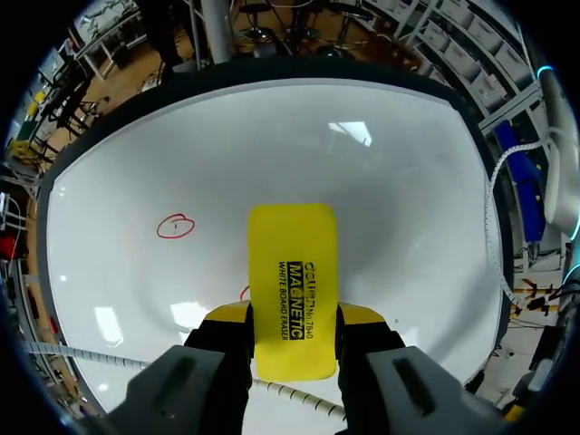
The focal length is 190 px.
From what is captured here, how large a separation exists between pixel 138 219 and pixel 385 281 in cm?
26.4

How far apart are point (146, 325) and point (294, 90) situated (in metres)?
0.321

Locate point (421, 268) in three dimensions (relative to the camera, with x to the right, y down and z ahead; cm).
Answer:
(14.1, 5.2, 17.4)

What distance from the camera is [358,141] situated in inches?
7.45

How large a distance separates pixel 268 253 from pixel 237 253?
0.078 metres

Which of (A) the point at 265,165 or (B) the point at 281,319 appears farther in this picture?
(A) the point at 265,165

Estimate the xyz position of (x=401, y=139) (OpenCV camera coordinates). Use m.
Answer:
(0.136, -0.105, 0.198)

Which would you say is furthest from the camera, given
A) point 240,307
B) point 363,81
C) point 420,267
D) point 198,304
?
point 363,81

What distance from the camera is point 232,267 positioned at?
15.7 cm

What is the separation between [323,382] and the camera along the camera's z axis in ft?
0.474

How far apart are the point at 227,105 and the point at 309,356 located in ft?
0.801

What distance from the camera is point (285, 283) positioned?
8.9cm

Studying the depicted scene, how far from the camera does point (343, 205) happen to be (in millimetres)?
176

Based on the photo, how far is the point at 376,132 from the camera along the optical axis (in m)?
0.195

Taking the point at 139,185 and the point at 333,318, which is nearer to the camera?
the point at 333,318

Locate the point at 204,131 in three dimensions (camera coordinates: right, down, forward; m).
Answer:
(-0.098, -0.098, 0.174)

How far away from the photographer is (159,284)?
0.479 ft

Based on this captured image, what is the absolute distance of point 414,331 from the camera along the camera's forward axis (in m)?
0.162

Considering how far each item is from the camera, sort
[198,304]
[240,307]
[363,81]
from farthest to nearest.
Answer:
[363,81], [198,304], [240,307]

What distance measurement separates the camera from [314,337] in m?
0.084

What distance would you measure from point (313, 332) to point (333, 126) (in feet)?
0.639

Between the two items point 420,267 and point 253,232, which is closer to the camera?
point 253,232

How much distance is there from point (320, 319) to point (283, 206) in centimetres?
6.1
